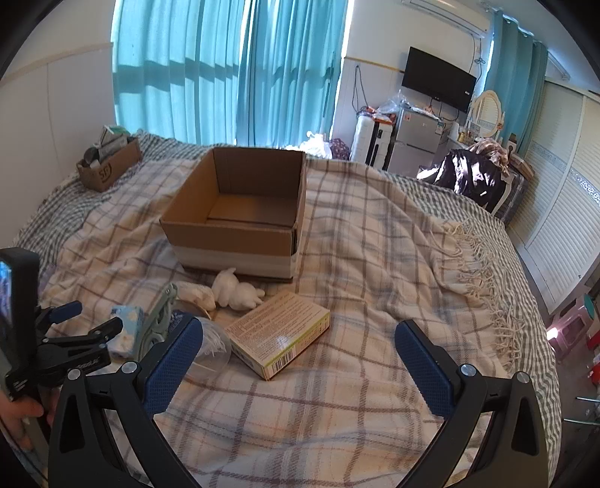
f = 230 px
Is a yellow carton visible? yes
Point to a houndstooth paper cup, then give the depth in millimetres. houndstooth paper cup not visible
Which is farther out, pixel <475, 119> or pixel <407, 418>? pixel <475, 119>
